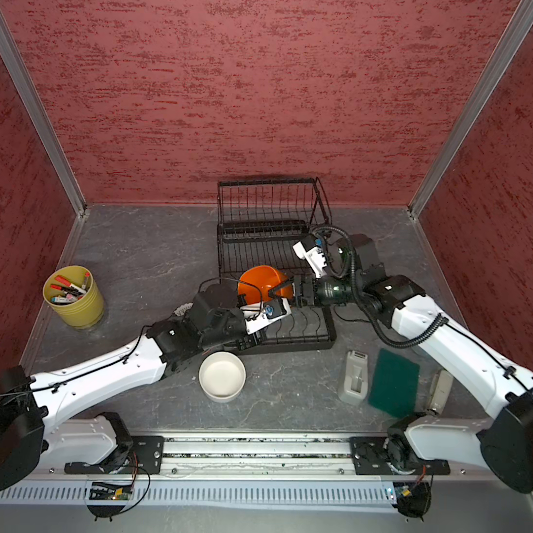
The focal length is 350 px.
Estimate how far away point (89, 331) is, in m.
0.929
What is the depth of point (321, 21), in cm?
80.9
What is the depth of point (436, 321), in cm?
48.4
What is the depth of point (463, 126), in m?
1.009
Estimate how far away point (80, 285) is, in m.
0.914
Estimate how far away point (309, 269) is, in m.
0.711
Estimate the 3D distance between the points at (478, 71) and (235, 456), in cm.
112.0
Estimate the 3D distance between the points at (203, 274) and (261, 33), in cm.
65.3
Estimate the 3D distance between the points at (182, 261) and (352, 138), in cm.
63.7
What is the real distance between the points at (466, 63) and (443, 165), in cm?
31.2
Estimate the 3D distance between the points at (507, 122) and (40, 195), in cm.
127.1
